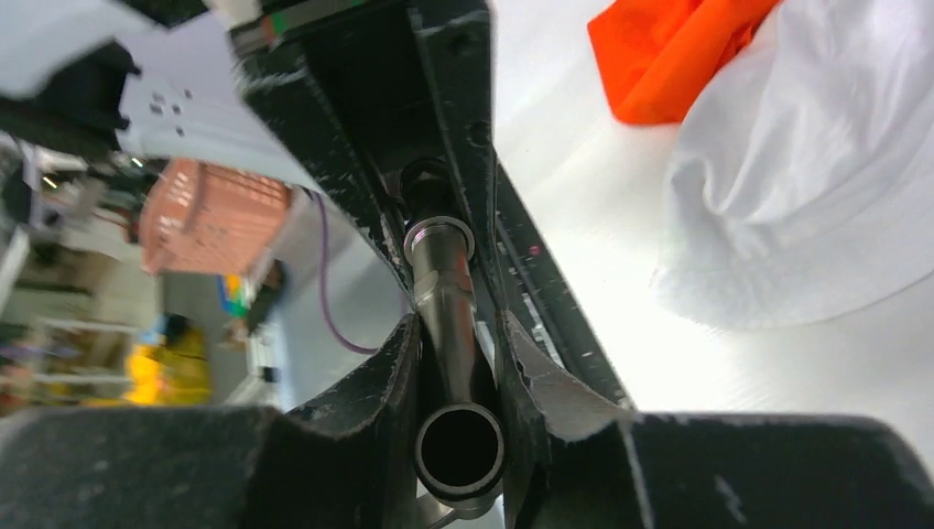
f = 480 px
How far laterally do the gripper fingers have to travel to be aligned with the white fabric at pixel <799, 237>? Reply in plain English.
That's 22.8 cm to the right.
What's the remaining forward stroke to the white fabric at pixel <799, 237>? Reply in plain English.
Estimated 13.6 cm.
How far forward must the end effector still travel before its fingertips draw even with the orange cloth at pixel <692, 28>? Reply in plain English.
27.0 cm along the approach axis.
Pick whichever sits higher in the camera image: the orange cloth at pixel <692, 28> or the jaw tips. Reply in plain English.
The orange cloth at pixel <692, 28> is higher in the camera image.
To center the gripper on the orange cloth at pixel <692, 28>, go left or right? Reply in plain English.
Right, as far as I can tell.
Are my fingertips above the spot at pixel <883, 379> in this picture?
Yes.
